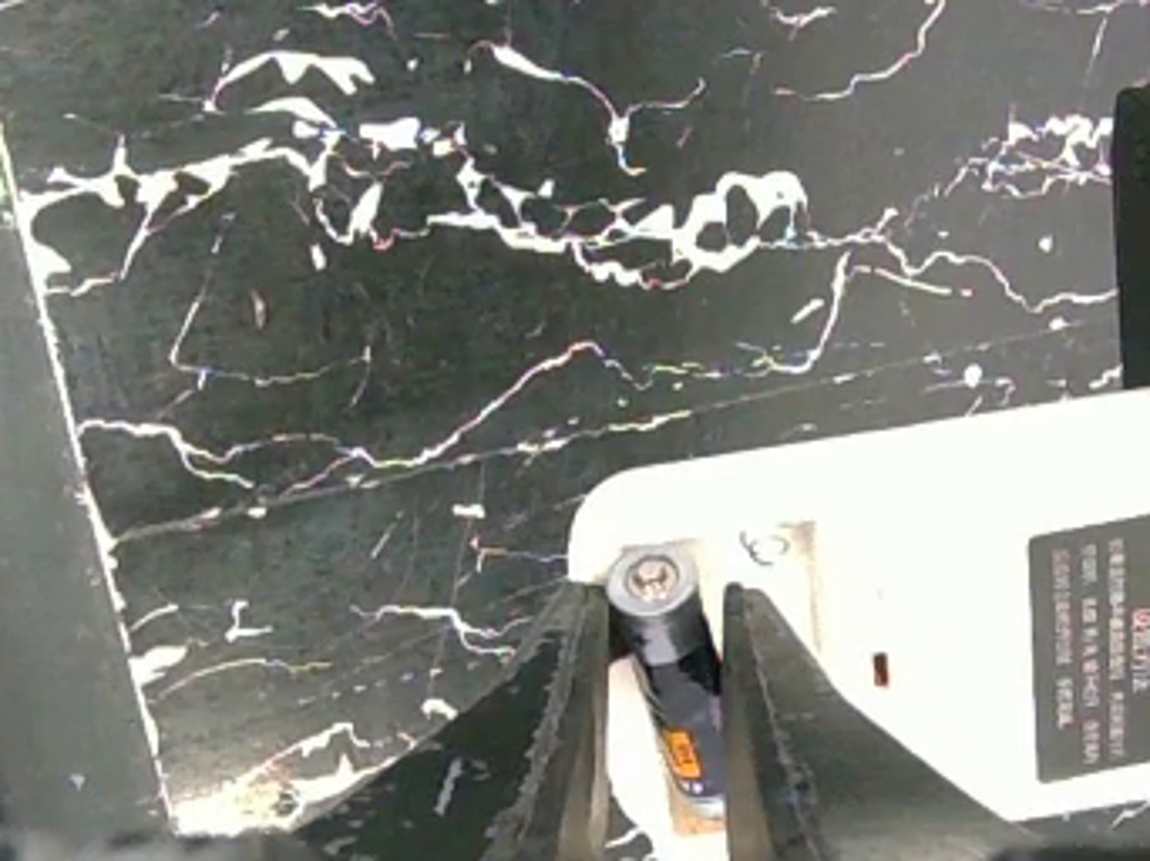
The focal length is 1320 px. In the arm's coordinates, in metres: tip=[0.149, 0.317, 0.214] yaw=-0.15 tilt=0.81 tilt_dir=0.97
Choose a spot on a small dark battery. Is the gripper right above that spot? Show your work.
Small dark battery: pixel (657, 607)
Going straight down, the gripper lands at: (666, 616)
Error right in the image ≈ -0.004 m
Error up in the image ≈ 0.004 m
Image right, in the arm's axes = (cos(yaw), sin(yaw)) = (cos(-0.15), sin(-0.15)) = (0.989, -0.149)
Image up, in the arm's axes = (-sin(yaw), cos(yaw)) = (0.149, 0.989)
Move = error right × image right + error up × image up = -0.004 × (0.989, -0.149) + 0.004 × (0.149, 0.989) = (-0.003, 0.005) m
Goal = tip + move = (0.149, 0.317) + (-0.003, 0.005) = (0.146, 0.322) m
Length of the move = √((-0.003)² + 0.005²) = 0.006 m
Lined up (within 0.02 m)? 0.006 < 0.02, so yes
